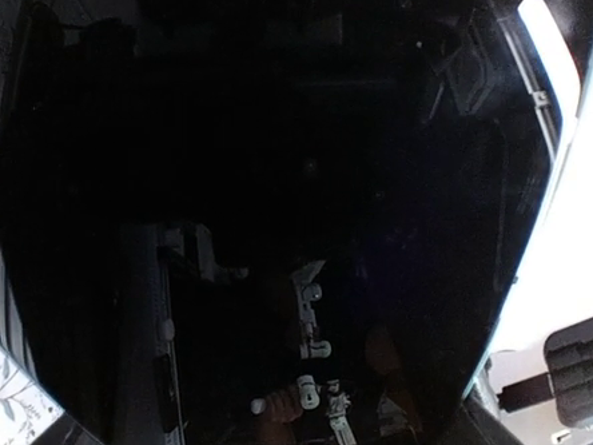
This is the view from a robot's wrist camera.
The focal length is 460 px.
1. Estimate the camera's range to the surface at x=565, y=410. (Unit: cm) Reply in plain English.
From where the picture was taken, the surface at x=565, y=410 is about 12.7 cm away.
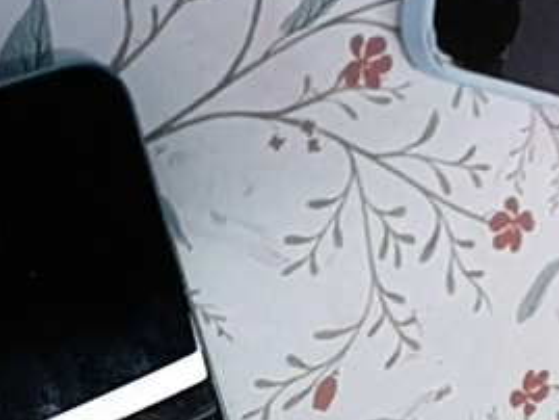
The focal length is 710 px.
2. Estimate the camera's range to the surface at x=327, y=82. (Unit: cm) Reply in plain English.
From where the picture was taken, the surface at x=327, y=82 is about 18.1 cm away.
